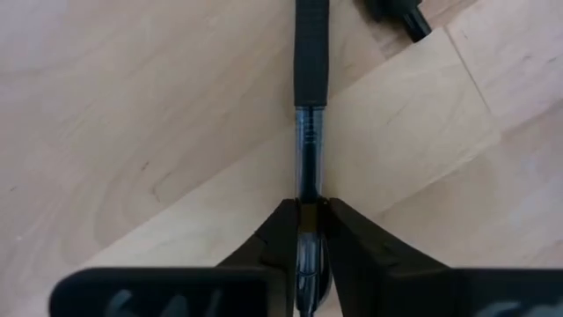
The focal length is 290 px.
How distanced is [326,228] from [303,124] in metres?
0.04

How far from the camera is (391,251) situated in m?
0.07

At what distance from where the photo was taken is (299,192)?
10.6 centimetres

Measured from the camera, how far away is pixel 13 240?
0.429 ft

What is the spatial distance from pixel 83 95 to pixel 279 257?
102 millimetres

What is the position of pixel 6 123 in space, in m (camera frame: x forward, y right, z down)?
(0.116, -0.114, -0.015)

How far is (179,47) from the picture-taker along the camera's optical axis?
101 millimetres

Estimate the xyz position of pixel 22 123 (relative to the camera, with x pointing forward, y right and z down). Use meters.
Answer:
(0.116, -0.107, -0.014)

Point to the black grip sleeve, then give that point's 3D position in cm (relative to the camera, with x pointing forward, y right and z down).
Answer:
(310, 53), at (9.7, 1.0, -3.6)

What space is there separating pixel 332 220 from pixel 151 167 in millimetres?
74

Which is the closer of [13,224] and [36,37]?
[36,37]

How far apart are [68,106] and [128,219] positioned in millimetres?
51

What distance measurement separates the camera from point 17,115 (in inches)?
4.52

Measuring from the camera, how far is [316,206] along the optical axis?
0.344ft

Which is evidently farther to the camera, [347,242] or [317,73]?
[317,73]

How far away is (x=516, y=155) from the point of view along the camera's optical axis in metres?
0.10

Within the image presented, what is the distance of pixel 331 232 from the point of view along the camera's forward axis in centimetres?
9.1

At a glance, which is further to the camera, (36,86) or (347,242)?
(36,86)
